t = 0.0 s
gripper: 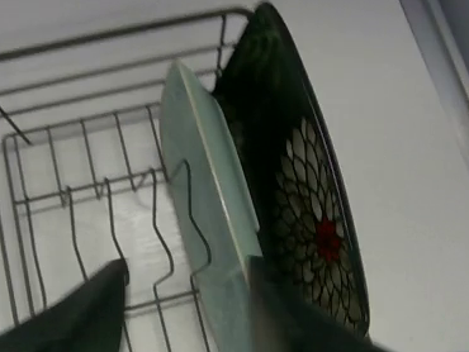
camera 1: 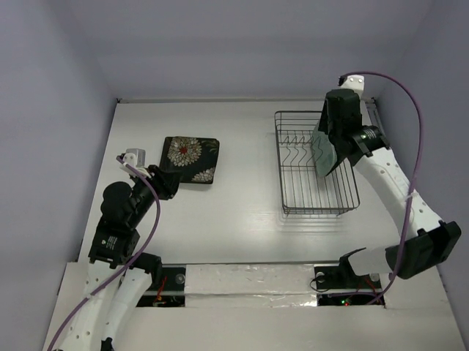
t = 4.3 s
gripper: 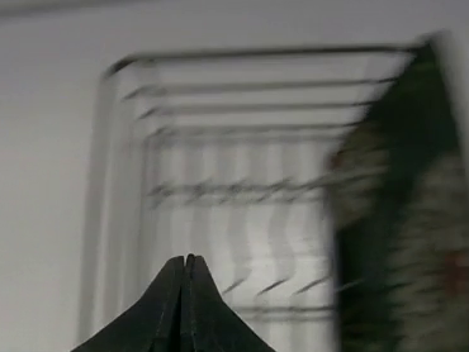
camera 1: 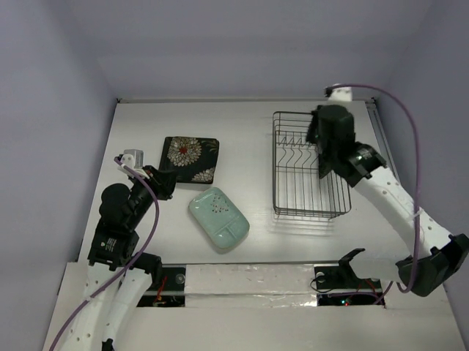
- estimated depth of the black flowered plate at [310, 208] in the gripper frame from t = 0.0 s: 286 mm
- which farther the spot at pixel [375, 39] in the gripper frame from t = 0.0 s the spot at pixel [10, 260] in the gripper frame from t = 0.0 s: the spot at pixel [375, 39] in the gripper frame from t = 0.0 s
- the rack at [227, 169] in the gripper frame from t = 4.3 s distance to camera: 481 mm
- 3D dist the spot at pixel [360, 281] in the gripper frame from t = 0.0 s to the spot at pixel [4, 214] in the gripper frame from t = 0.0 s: 321 mm
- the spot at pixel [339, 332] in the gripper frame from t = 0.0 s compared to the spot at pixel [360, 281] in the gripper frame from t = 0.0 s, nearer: the spot at pixel [339, 332] in the gripper frame from t = 0.0 s
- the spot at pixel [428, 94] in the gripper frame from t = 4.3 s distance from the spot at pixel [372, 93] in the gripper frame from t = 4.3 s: 186 mm
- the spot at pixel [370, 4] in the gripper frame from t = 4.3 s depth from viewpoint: 548 mm
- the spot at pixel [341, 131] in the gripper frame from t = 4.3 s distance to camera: 490 mm
